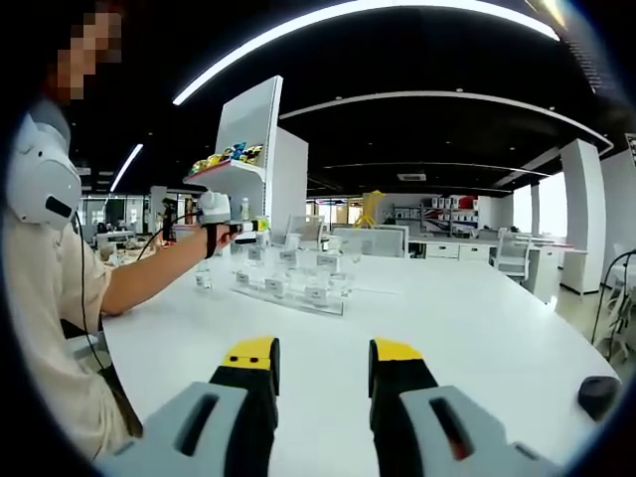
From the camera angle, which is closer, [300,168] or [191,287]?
[191,287]

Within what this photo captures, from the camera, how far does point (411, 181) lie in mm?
5070

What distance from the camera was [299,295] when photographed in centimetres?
45.7

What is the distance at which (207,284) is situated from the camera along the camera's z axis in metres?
0.512

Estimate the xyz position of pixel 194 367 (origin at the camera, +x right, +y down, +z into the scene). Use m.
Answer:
(-0.178, 0.173, 0.201)

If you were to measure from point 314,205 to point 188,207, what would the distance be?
4.242m

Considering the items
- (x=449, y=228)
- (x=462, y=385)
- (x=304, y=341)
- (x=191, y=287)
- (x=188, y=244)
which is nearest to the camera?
(x=462, y=385)

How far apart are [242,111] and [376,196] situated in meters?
1.902

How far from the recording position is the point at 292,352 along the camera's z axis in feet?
0.913

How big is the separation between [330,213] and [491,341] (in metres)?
5.162

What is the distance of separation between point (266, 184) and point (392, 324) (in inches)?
47.39

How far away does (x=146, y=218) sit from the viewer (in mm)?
4913

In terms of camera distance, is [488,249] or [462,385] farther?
[488,249]

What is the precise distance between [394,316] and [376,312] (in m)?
0.042

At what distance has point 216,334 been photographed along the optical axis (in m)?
0.299

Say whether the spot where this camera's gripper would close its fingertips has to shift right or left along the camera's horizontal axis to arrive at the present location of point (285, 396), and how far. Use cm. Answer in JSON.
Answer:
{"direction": "left", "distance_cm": 5.6}

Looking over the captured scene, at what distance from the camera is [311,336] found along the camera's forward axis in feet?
1.083

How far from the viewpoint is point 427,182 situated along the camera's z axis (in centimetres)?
500.3

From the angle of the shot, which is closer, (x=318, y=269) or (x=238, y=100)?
(x=318, y=269)

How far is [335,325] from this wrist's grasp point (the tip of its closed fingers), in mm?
267

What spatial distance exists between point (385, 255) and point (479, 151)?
4.111m

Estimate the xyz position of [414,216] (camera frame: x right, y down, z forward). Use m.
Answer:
(2.316, -0.605, 5.087)

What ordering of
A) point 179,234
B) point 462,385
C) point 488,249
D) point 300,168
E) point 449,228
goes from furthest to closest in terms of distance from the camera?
point 449,228 > point 300,168 > point 488,249 > point 179,234 > point 462,385

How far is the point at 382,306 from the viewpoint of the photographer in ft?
1.501

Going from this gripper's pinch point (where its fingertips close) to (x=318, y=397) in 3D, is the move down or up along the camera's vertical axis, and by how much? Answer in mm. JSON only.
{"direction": "down", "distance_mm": 122}

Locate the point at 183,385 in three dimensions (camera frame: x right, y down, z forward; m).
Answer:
(-0.172, 0.176, 0.161)

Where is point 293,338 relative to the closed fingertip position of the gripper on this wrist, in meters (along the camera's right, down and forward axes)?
(-0.065, 0.110, 0.192)
